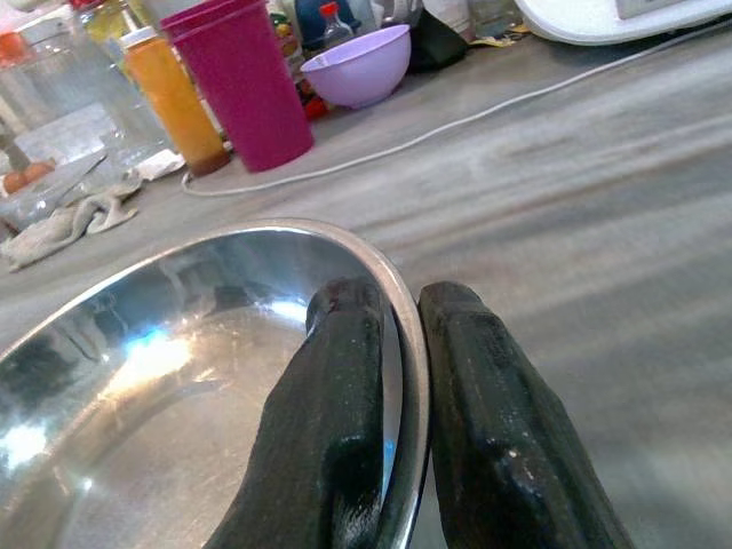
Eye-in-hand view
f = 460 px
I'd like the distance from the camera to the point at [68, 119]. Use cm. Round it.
70 centimetres

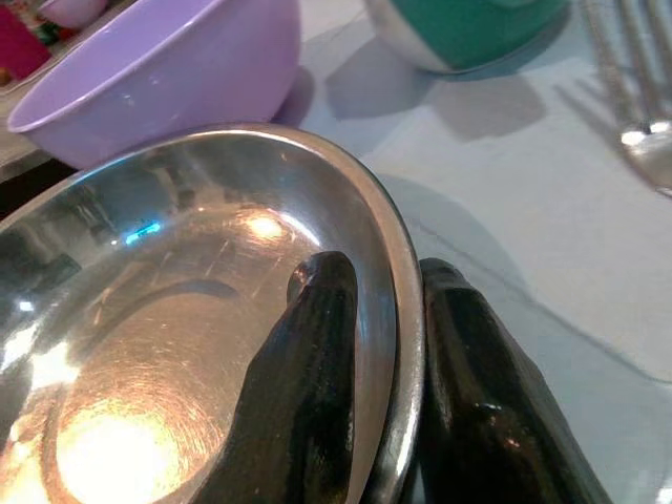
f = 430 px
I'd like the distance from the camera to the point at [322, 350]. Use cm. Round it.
6 centimetres

